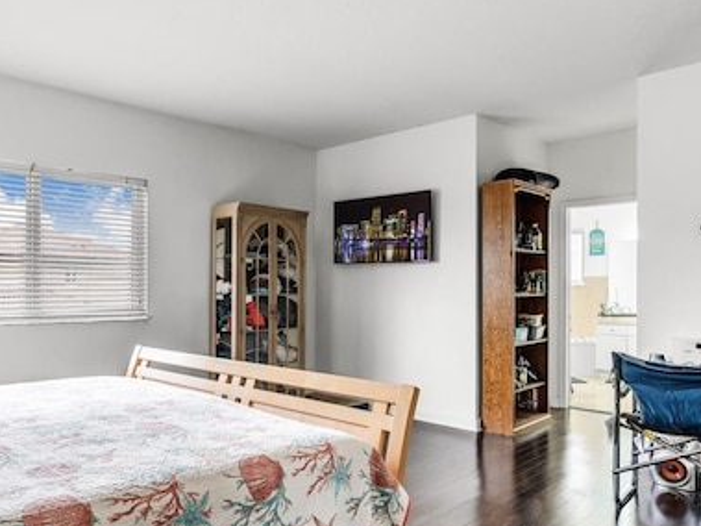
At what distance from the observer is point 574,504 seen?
326 cm

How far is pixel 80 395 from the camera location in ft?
8.00

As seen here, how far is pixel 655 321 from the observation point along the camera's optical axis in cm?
406

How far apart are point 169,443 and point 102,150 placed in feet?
9.68

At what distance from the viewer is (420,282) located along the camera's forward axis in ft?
17.0

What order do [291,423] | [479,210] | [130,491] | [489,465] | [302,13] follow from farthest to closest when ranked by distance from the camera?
[479,210]
[489,465]
[302,13]
[291,423]
[130,491]

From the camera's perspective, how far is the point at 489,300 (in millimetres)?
4898

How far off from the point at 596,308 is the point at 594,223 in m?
1.13

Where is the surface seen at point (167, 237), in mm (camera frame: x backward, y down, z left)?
(-4447, -191, 1402)

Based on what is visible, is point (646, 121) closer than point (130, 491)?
No

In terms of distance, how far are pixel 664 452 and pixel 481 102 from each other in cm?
257

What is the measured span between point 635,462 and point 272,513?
2.54m

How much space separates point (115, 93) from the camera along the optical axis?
155 inches

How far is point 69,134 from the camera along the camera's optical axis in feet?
12.7

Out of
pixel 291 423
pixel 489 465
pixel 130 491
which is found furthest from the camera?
pixel 489 465

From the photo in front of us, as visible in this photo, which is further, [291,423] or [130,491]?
[291,423]

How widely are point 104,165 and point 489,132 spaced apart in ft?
9.82

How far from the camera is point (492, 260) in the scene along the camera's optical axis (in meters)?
4.88

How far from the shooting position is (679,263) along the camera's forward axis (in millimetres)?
3990

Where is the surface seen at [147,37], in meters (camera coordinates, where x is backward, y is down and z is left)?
(-3.14, -1.19, 1.09)

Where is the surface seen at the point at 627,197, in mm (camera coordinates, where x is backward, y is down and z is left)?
(-5460, -531, -2268)

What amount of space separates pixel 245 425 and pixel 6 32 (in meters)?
2.45
